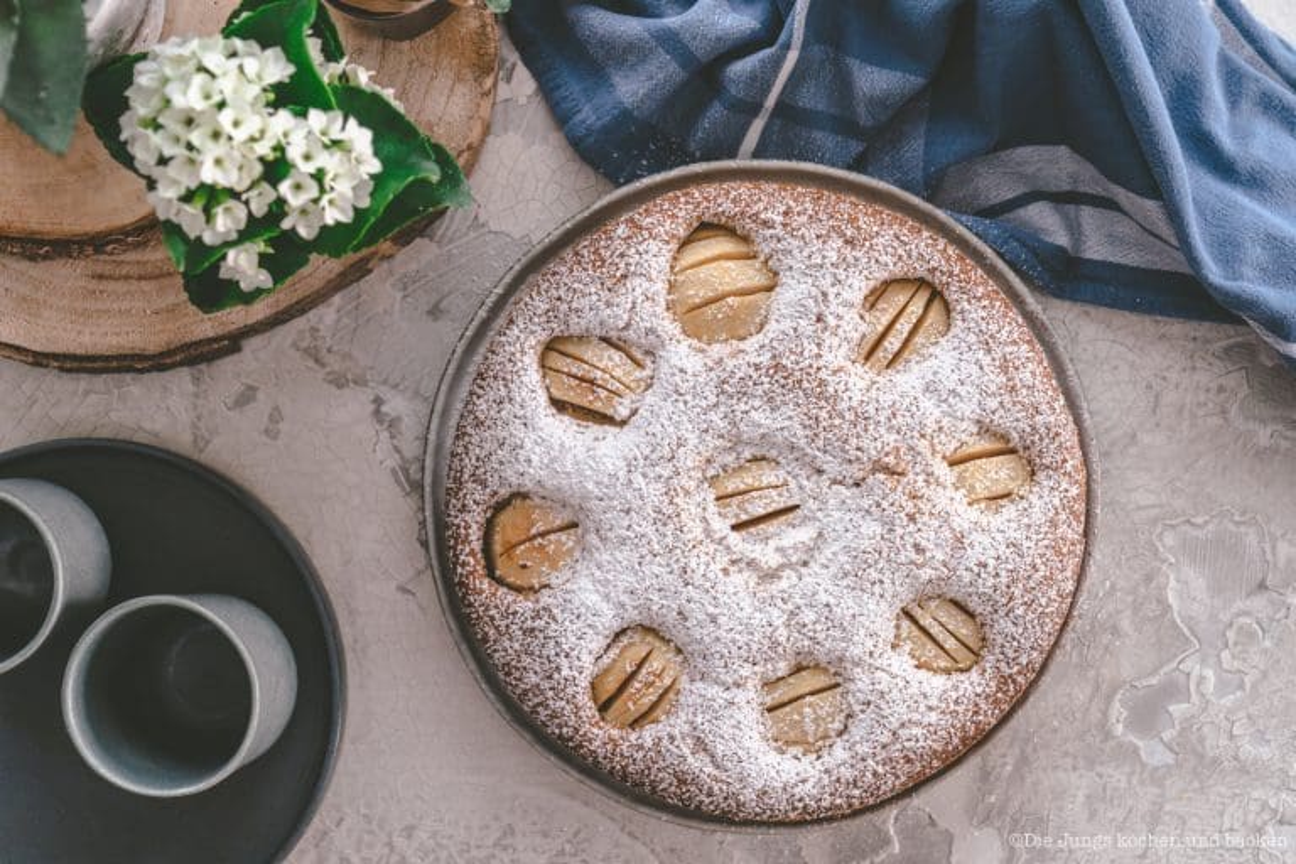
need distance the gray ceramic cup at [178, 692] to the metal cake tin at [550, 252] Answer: 9.5 inches
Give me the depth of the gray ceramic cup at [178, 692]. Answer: 30.5 inches
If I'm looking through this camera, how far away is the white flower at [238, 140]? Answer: 24.2 inches
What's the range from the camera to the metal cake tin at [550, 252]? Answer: 29.9 inches
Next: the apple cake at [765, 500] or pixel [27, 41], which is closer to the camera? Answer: Pixel [27, 41]
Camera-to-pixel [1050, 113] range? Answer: 31.4 inches
